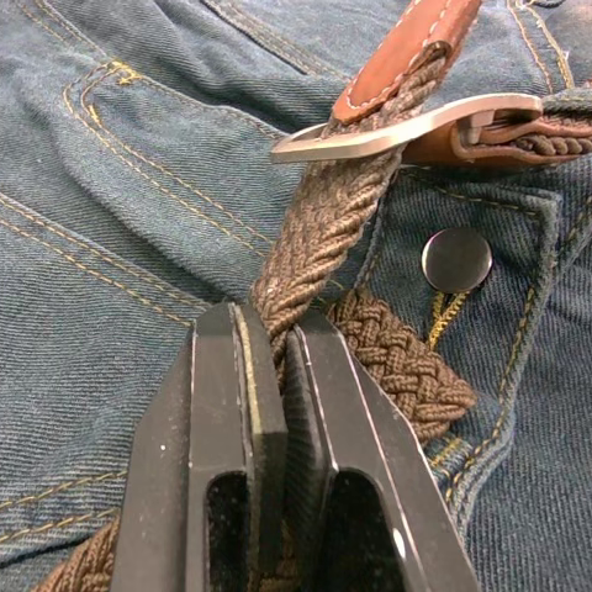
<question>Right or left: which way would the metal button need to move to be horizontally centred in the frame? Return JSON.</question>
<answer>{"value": "left"}</answer>
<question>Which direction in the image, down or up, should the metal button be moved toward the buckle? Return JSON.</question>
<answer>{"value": "up"}</answer>
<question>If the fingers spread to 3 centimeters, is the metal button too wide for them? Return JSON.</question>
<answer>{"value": false}</answer>
